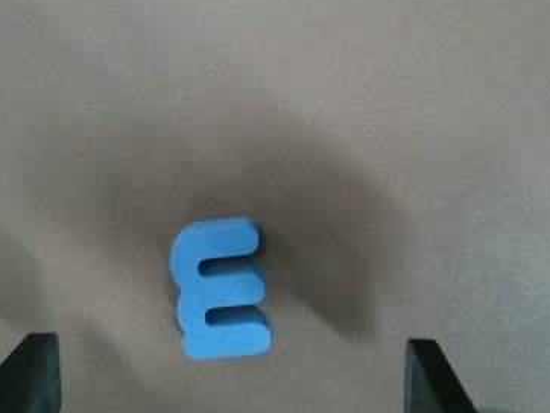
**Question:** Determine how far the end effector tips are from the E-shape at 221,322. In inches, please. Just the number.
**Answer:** 0.6

